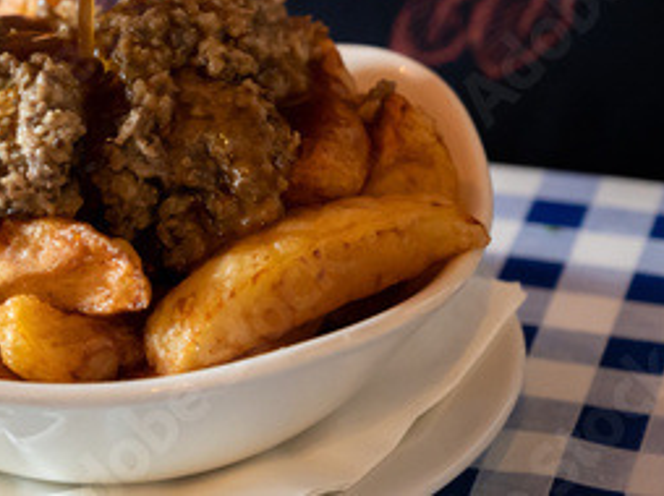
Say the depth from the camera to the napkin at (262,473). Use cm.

~47.6cm

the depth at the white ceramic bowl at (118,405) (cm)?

~43.8cm

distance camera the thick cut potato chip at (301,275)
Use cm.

~44.8cm

